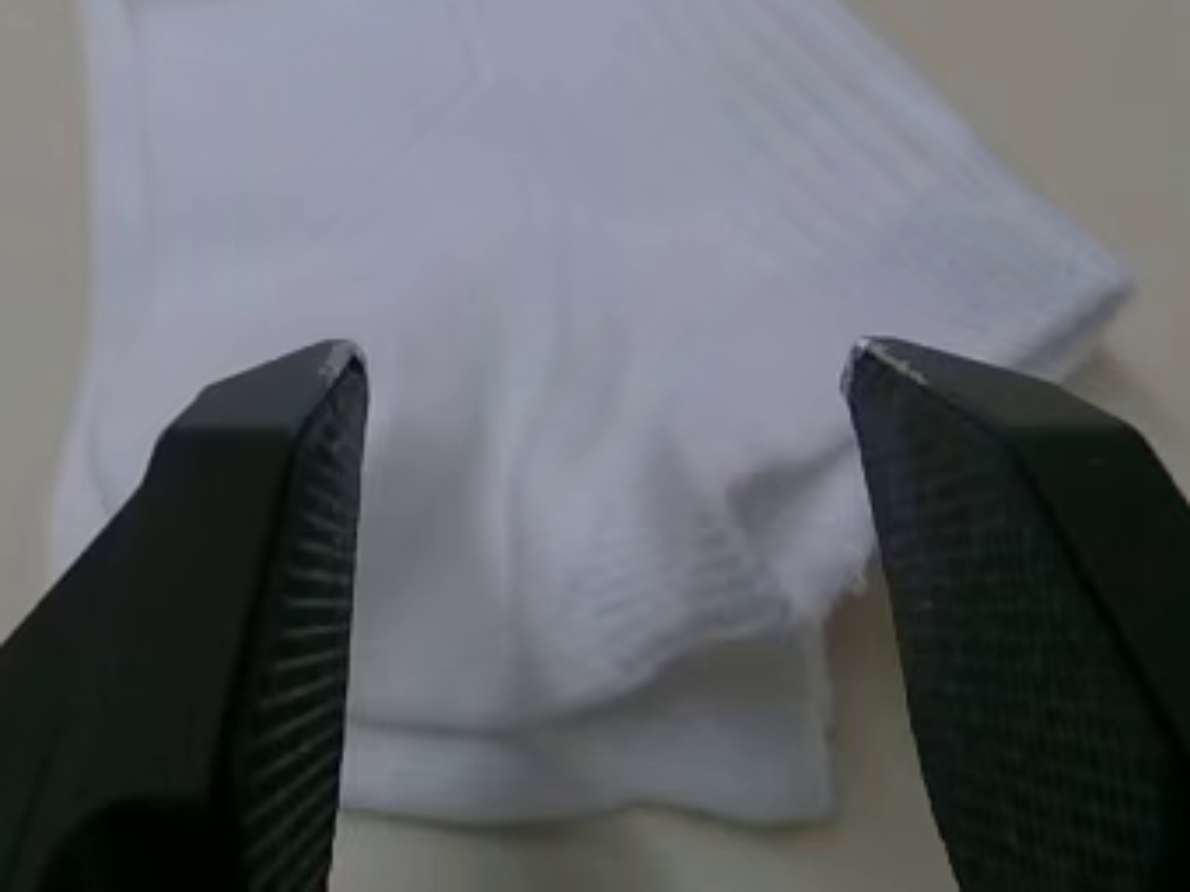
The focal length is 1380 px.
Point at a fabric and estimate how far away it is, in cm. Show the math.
Pixel: (467, 89)
Endpoints: (97, 177), (982, 148)
Apparent size = sqrt((982 - 97)^2 + (177 - 148)^2) = 885 px
Real size ≈ 10.7 cm
Distance = focal length * real size / apparent size = 1380 * 10.7 / 885 = 16.7 cm
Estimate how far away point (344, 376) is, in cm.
9.5
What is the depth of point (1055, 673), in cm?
6.8
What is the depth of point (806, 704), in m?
0.127
